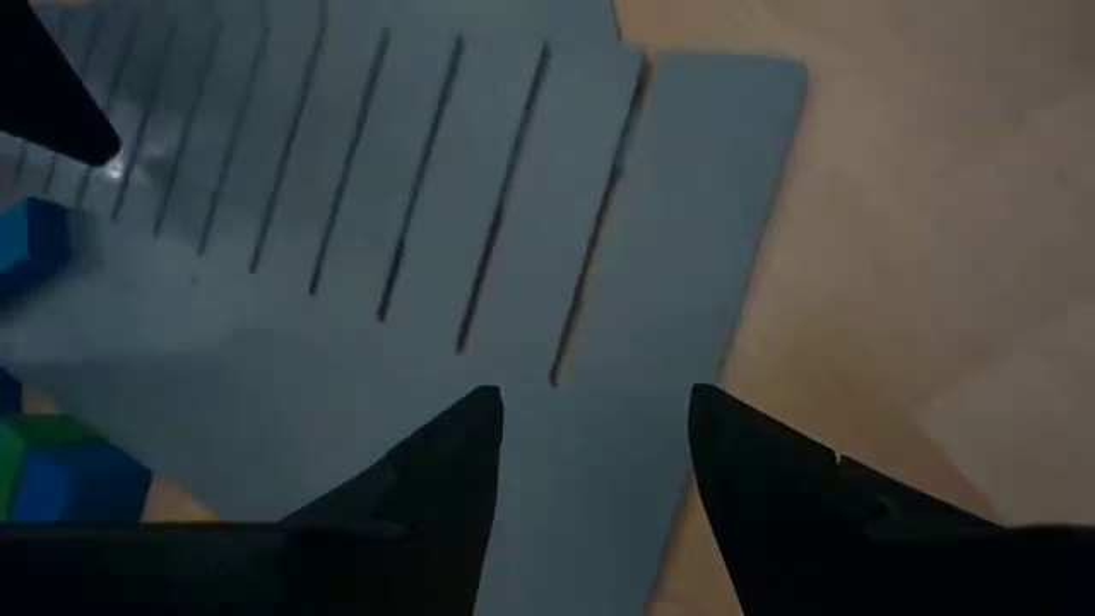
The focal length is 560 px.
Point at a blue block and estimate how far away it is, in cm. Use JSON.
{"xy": [36, 254], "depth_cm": 24.7}
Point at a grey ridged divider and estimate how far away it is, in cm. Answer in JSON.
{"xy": [351, 206], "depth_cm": 19.0}
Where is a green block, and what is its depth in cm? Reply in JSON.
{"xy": [28, 430], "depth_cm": 22.0}
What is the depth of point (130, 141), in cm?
24.4
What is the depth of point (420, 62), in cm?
18.5
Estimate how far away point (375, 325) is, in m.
0.181
